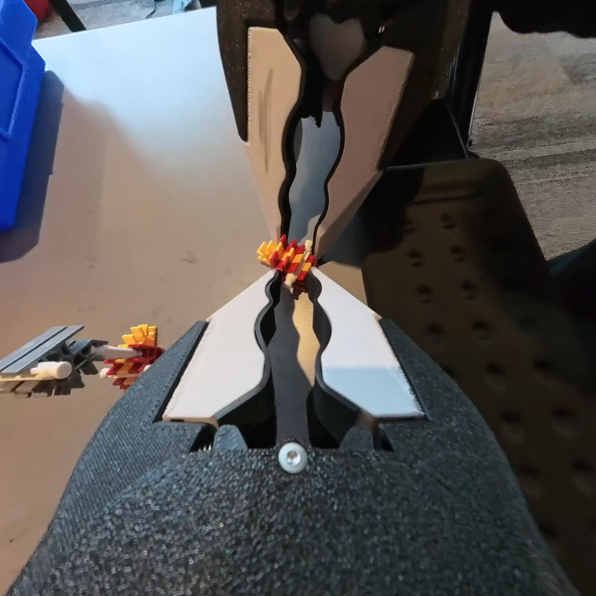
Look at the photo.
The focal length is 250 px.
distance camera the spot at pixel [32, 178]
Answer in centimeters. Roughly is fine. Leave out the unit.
21
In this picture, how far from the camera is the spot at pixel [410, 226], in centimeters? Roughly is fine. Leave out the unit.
15
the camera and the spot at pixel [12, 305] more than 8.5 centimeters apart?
yes
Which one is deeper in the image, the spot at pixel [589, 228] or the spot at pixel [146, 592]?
spot at pixel [589, 228]
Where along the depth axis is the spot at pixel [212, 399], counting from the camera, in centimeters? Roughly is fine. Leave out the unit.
7
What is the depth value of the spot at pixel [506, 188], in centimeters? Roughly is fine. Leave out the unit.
15
